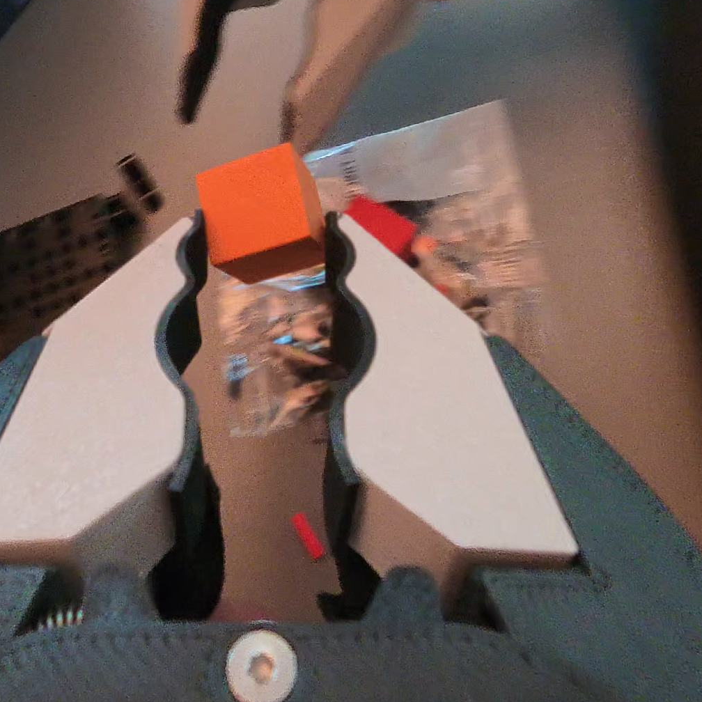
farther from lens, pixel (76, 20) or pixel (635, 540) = pixel (76, 20)
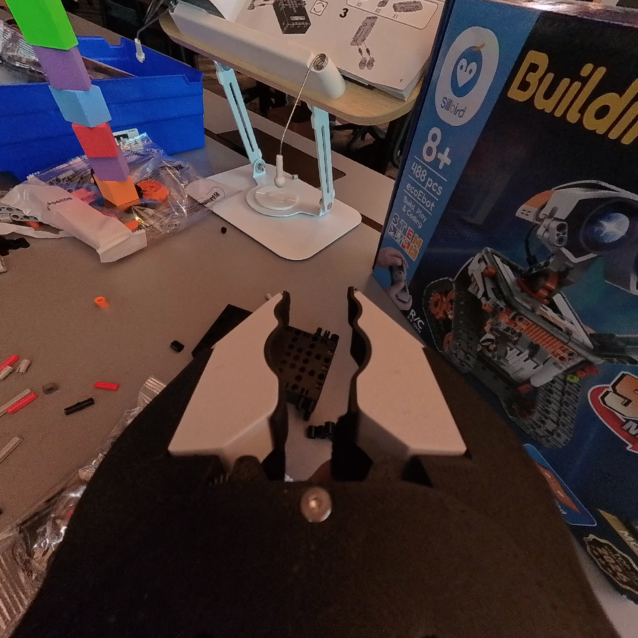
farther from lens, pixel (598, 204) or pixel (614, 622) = pixel (614, 622)
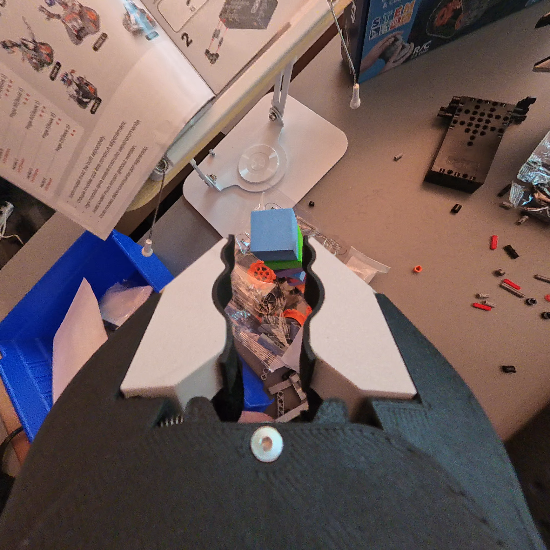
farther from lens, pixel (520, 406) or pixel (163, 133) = pixel (520, 406)
